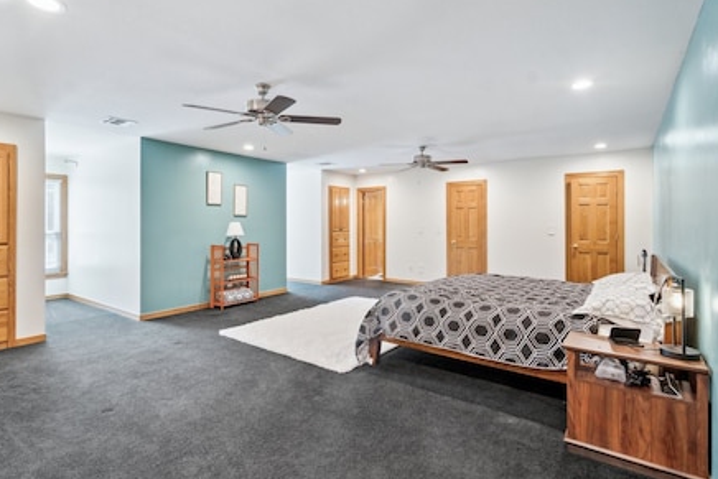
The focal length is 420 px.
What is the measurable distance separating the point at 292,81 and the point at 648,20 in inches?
92.4

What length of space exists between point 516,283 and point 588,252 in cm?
297

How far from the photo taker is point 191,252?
608cm

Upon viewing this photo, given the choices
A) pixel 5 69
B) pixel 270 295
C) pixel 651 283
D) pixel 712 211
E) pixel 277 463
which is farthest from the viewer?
pixel 270 295

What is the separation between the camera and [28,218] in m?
4.35

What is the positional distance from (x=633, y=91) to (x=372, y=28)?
2.58m

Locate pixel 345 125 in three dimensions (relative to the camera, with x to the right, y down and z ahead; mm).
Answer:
(-176, -1331, 4778)

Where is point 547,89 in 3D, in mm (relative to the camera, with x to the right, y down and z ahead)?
(1606, -1293, 3570)

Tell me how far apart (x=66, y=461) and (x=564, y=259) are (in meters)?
6.85

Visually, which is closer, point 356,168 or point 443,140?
point 443,140

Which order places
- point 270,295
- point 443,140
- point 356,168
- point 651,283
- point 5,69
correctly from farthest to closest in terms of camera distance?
point 356,168
point 270,295
point 443,140
point 651,283
point 5,69

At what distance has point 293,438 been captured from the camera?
2.57 m

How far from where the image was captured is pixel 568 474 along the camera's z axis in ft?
7.41

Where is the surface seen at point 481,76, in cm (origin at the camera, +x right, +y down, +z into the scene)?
(95, -128, 323)

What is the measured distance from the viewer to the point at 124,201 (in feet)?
18.5

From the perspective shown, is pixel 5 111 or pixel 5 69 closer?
pixel 5 69

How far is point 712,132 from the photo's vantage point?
6.48 ft

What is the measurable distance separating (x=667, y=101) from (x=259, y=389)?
14.4 ft

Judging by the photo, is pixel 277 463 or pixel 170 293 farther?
pixel 170 293

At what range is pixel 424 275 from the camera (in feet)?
27.9

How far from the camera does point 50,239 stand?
6779mm

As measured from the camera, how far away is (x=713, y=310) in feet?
6.52

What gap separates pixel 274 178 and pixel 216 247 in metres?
1.80
